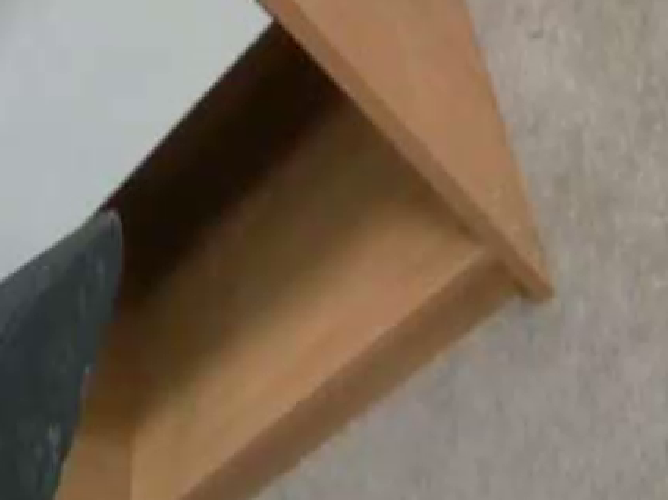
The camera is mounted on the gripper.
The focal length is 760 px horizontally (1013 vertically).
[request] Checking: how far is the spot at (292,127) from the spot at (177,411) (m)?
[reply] Roughly 0.220 metres
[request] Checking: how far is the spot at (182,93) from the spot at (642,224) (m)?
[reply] Roughly 0.335 metres
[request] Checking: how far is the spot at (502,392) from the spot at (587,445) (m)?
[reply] Roughly 0.074 metres
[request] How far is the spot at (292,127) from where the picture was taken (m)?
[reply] Roughly 0.733 metres
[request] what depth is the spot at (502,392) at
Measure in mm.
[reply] Roughly 576 millimetres
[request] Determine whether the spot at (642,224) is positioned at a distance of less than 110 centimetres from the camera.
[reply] Yep
